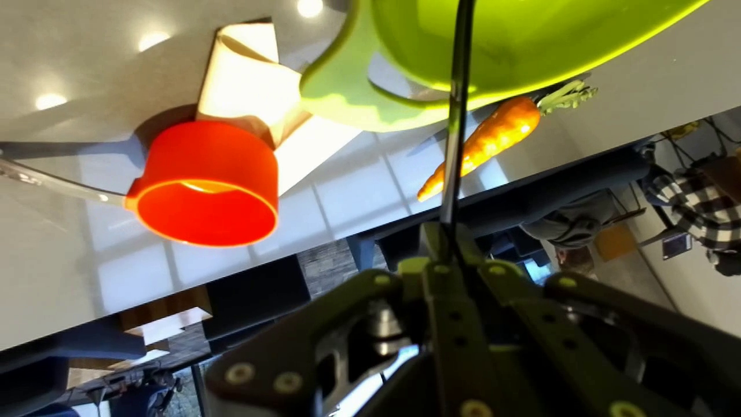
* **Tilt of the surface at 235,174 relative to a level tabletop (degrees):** 88 degrees
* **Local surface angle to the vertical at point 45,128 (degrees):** 90 degrees
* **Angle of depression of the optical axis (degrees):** 18 degrees
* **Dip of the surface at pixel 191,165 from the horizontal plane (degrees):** 78 degrees
